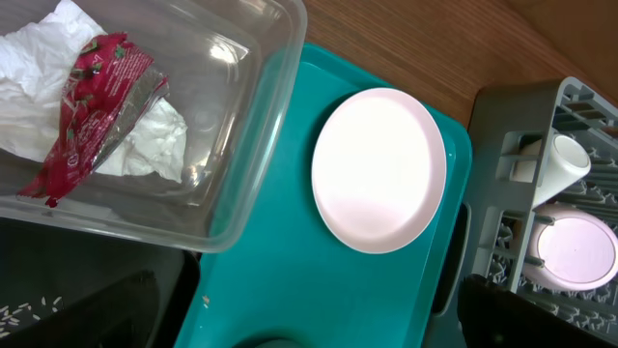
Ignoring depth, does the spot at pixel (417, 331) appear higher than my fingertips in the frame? No
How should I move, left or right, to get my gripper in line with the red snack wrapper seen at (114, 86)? Left
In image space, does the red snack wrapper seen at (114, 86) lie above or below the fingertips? Above
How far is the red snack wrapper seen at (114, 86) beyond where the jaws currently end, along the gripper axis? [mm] Roughly 145 mm
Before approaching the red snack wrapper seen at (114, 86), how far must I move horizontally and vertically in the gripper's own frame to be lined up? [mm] 133 mm to the left and 33 mm up
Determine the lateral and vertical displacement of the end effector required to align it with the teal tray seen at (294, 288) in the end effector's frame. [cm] 1.7 cm to the left and 19.1 cm down
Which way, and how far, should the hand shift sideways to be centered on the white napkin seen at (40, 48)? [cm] 18.8 cm to the left
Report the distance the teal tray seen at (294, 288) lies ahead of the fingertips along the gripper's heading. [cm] Roughly 18.4 cm
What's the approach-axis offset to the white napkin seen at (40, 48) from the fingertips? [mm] Roughly 161 mm
